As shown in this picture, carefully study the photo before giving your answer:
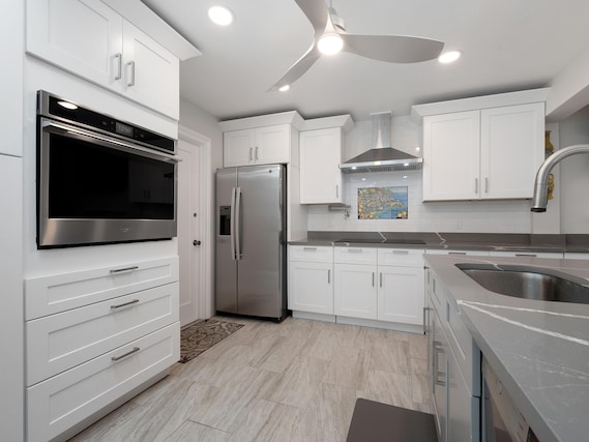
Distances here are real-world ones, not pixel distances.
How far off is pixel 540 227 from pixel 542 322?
2.94 m

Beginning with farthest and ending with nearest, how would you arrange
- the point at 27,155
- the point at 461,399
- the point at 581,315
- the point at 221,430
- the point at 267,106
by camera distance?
the point at 267,106
the point at 221,430
the point at 27,155
the point at 461,399
the point at 581,315

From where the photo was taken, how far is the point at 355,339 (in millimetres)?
2589

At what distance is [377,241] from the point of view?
129 inches

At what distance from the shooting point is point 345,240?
3233mm

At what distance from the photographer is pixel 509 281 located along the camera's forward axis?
127cm

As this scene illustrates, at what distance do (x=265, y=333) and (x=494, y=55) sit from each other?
10.4 ft

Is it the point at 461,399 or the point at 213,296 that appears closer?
the point at 461,399

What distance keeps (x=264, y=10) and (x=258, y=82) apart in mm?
885

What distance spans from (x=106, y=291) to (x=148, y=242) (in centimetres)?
37

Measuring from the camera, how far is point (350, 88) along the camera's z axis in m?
2.65

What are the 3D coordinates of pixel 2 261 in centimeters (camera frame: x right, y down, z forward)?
(-120, 17, 116)

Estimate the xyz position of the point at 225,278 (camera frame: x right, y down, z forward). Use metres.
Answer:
(-0.82, 0.70, 3.25)

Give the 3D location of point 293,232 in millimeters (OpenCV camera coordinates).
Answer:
(-2, 138, 3232)

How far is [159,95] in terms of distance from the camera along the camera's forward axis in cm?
184

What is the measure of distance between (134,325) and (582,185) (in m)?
4.19

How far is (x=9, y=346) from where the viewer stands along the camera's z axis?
1178 millimetres

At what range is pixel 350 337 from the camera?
261 cm

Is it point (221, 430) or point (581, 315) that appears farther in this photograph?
point (221, 430)

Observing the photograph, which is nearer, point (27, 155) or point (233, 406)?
point (27, 155)

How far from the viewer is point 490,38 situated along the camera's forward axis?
185cm

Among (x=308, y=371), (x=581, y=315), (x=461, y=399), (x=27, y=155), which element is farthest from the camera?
(x=308, y=371)

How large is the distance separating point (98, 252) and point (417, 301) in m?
2.64
